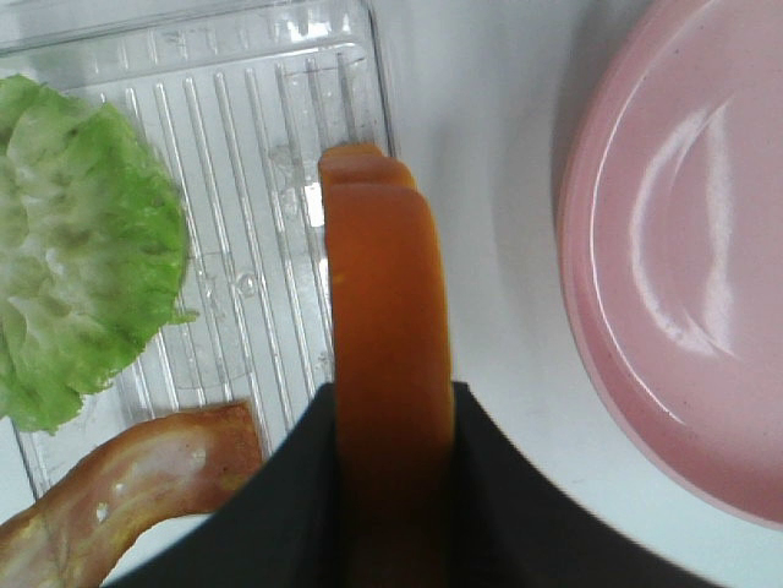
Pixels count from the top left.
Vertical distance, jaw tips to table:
111 millimeters
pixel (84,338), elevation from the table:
20 millimeters
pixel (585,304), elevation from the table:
16 millimeters
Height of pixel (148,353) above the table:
0 millimeters
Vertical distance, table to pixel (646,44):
19 millimeters
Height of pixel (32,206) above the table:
28 millimeters
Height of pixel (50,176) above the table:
23 millimeters
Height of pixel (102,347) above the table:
16 millimeters
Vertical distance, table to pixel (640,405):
16 millimeters
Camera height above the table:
222 millimeters
